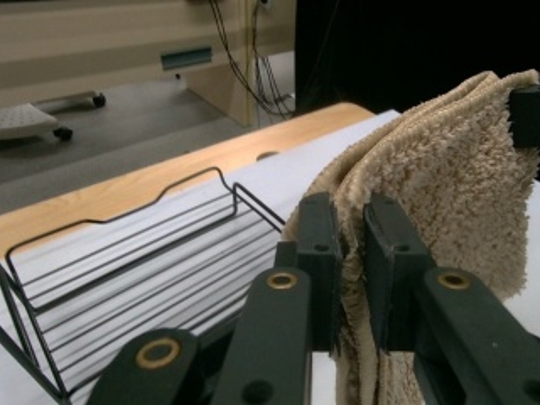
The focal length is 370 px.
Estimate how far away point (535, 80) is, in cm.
14.0
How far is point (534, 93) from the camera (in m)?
0.13
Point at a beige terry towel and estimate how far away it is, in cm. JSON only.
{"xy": [439, 161], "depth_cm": 12.1}
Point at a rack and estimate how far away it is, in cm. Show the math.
Pixel: (103, 280)
Opposite edges: (8, 307), (251, 194)
Apparent size = sqrt((251 - 8)^2 + (307 - 194)^2) = 268 px
True size ≈ 24.2 cm
Distance from the camera = focal length * true size / apparent size = 370 * 24.2 / 268 = 33.4 cm
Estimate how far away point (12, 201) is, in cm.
125.6
